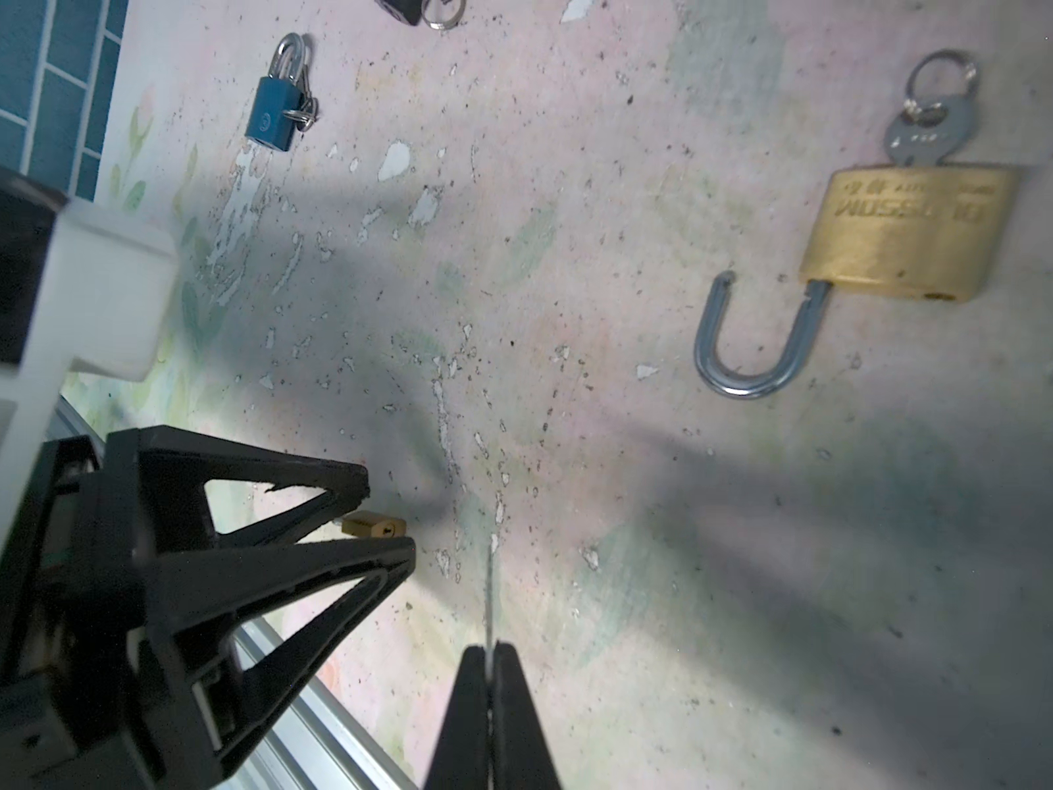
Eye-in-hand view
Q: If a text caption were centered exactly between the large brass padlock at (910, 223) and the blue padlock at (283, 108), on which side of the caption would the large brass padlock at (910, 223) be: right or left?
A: right
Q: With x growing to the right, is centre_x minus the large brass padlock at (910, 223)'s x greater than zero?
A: no
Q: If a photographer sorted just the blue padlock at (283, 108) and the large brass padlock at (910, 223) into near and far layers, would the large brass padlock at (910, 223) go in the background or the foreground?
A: the foreground
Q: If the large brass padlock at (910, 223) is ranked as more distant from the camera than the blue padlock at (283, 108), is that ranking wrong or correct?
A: wrong
